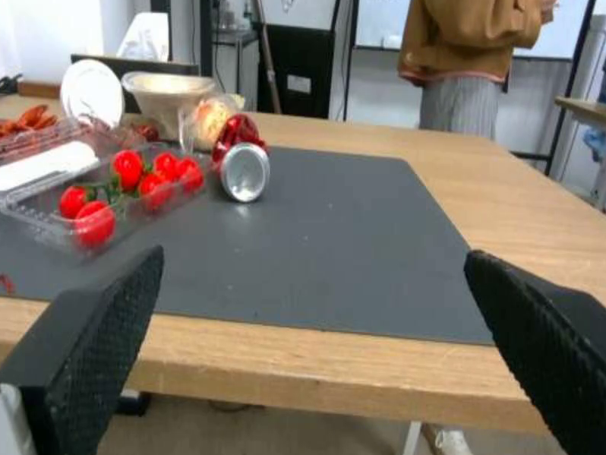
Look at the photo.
| depth separation the point at [18, 445] to the point at [391, 83] (centimeters) | 273.9 |
| depth separation the point at [385, 228] to the point at [190, 415] (centimeters) | 70.8 |
| depth separation the point at [241, 197] to the point at [349, 30] (centimeters) | 205.1 |
| camera depth of the point at [226, 173] (centimeters) | 38.5 |
| the point at [226, 173] → the point at [241, 197] length (centimeters) | 2.7 |
